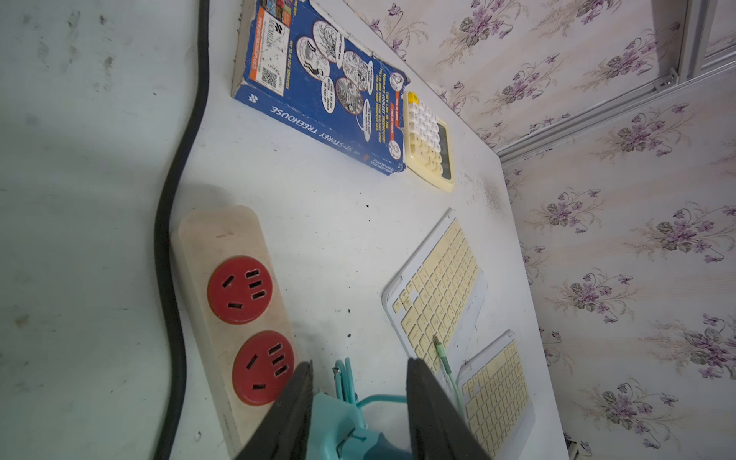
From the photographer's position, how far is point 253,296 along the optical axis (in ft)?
0.509

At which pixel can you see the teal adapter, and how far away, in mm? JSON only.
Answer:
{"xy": [339, 421], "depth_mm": 123}

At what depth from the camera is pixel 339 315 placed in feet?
0.754

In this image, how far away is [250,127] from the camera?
0.703 ft

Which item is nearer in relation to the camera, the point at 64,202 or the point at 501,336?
the point at 64,202

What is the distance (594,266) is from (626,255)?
64mm

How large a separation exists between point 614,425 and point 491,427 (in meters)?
0.471

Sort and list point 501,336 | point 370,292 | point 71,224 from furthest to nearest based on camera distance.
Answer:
point 501,336 > point 370,292 > point 71,224

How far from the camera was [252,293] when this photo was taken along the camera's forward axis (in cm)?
15.6

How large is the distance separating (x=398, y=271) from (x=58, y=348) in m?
0.259

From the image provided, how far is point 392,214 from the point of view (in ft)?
1.057

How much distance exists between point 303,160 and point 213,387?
17.7 centimetres

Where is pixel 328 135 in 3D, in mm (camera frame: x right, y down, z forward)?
(-35, -84, 255)

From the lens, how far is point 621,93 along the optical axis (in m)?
0.636

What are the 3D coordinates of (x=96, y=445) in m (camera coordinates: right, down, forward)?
(-0.123, 0.094, 0.118)

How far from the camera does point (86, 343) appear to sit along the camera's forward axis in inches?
4.88

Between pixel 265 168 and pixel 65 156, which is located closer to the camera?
pixel 65 156

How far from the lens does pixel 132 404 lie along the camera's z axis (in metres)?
0.130
